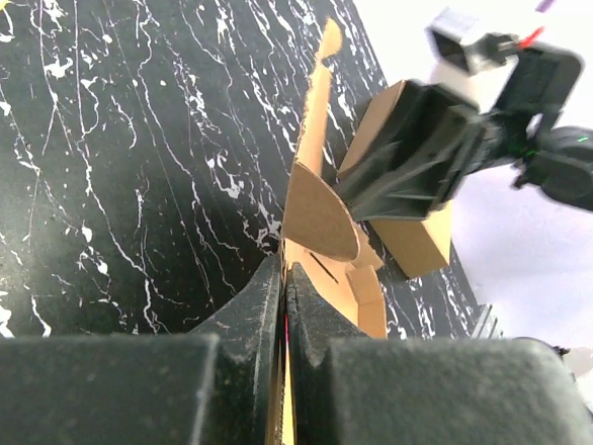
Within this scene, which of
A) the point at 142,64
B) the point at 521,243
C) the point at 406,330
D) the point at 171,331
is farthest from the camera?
the point at 521,243

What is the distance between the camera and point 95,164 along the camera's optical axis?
247 millimetres

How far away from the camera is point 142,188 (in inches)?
10.54

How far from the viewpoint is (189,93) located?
33.5 cm

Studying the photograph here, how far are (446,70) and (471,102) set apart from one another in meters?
0.03

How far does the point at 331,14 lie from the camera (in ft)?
2.18

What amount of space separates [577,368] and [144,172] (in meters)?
0.51

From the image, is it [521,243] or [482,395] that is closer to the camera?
[482,395]

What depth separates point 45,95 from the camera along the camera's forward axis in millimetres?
235

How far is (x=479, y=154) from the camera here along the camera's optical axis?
32.6cm

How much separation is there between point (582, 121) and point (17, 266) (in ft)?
2.65

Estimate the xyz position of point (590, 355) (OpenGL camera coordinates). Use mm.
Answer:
(339, -153, -460)

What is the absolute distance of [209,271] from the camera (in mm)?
290

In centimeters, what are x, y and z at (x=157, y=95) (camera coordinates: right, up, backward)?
(-10.9, 9.9, -30.6)

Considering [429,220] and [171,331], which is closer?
[171,331]

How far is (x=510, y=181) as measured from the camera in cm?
74.0

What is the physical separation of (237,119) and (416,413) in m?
0.37

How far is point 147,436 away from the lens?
0.03 metres

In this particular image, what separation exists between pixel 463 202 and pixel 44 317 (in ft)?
2.47

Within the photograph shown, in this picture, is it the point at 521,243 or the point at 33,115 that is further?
the point at 521,243

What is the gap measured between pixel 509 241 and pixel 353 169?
0.55m

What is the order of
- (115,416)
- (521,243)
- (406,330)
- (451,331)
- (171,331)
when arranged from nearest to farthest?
(115,416), (171,331), (406,330), (451,331), (521,243)

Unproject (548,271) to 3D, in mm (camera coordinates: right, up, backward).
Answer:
(467, -91, -737)
